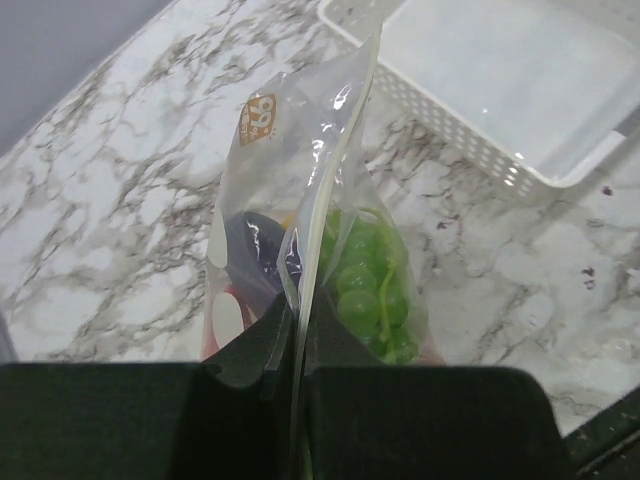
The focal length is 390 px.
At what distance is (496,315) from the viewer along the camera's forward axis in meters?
0.36

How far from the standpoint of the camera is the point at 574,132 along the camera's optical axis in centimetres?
37.9

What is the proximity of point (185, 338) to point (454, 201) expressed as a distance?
0.33 meters

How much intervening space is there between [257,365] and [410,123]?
0.40 metres

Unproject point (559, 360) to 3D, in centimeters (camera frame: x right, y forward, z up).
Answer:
(20.9, 34.4, -10.2)

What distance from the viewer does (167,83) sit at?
53.4 centimetres

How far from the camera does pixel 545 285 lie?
0.36 m

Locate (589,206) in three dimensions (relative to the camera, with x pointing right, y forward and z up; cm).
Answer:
(24.9, 36.3, 3.6)

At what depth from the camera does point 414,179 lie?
41.3cm

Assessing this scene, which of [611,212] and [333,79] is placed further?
[611,212]

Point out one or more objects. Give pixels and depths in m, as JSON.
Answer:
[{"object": "marble table", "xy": [110, 220], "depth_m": 0.509}]

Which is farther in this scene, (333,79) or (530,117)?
(530,117)

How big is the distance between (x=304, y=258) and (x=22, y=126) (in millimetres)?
675

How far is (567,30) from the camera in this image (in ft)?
1.31

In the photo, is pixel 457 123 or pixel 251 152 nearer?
pixel 251 152

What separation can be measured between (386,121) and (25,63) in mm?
496

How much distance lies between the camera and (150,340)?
0.46 meters

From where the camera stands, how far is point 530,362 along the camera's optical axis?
0.35 m
